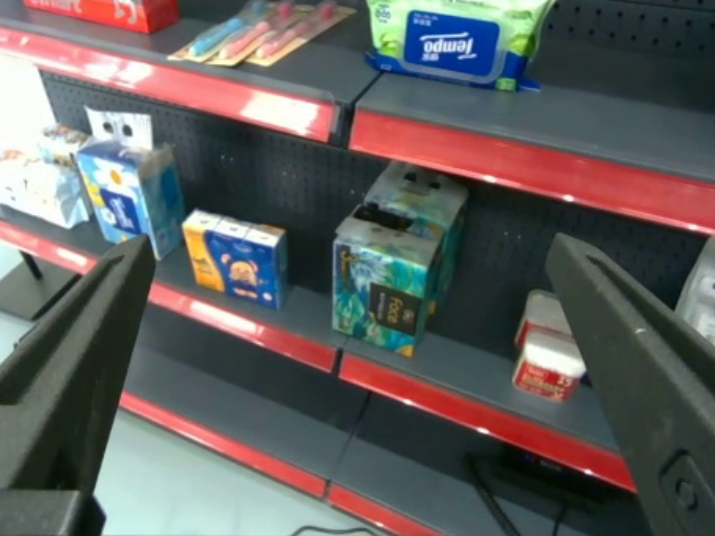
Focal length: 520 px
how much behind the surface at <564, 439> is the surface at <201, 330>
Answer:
About 0.538 m.
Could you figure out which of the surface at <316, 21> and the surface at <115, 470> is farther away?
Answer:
The surface at <115, 470>.
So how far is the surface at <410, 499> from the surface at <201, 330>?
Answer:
About 0.624 m.
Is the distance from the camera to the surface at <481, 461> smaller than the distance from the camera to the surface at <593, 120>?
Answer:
No.
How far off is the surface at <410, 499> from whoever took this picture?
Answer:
About 0.999 m.
